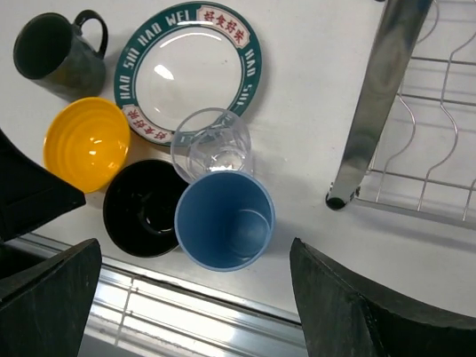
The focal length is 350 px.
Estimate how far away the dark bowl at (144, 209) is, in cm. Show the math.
True size ≈ 11.2 cm
Edges: (135, 256), (151, 159)
Size in the image = √((151 - 135)² + (256 - 159)²) = 98 px
Distance = focal length × true size / size in the image = 350 × 11.2 / 98 = 40.0 cm
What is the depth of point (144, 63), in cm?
48.1
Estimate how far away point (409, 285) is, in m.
0.36
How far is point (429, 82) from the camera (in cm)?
38.5
